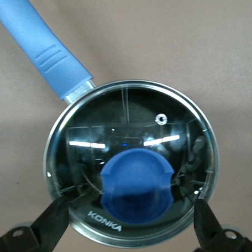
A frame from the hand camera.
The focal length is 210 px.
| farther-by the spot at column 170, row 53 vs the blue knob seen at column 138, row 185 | 0.114 m. |
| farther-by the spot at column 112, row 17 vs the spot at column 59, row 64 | 0.077 m. |
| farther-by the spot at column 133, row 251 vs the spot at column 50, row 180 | 0.102 m. |
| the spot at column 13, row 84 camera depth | 0.287 m. |
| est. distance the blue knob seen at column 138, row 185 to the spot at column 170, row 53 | 0.190 m. |
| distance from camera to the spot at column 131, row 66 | 0.284 m. |
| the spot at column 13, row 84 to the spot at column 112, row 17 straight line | 0.153 m. |
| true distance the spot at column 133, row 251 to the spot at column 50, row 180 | 0.186 m. |
